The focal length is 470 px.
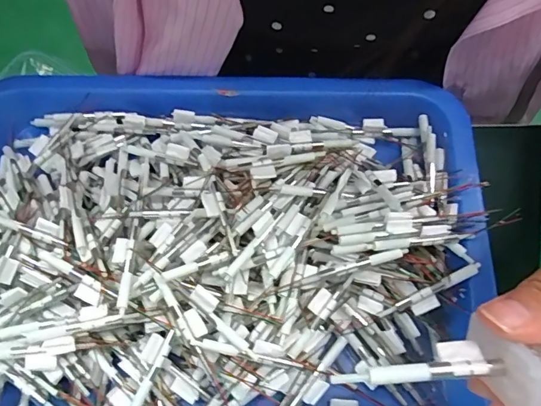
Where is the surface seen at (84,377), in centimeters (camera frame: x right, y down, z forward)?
(-9.9, 9.3, 24.9)

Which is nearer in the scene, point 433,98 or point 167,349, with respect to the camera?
point 167,349

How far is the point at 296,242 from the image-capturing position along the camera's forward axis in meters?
0.251

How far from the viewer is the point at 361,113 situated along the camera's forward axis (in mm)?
318

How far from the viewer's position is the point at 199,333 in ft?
0.801

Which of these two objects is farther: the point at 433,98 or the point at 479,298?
the point at 433,98

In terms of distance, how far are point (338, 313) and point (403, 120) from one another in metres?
0.137

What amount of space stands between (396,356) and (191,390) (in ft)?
0.372

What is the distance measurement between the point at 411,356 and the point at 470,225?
0.264 ft

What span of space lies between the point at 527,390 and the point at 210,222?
0.575ft

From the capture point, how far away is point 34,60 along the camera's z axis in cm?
97.8

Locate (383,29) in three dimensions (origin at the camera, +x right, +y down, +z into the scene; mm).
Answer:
(64, -98, 265)

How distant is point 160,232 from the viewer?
0.855 ft

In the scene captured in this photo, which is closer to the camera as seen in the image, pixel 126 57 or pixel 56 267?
pixel 56 267

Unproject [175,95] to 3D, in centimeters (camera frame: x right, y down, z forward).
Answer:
(-6.3, -7.2, 31.3)

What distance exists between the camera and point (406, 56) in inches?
11.33

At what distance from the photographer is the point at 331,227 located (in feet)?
0.851

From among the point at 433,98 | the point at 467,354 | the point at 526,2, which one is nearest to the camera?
the point at 467,354

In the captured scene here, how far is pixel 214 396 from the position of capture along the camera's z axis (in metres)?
0.251

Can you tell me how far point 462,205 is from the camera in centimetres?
27.0

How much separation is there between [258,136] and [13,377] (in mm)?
193

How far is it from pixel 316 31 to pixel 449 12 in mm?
73

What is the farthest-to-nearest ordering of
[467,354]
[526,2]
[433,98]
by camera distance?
[433,98]
[526,2]
[467,354]
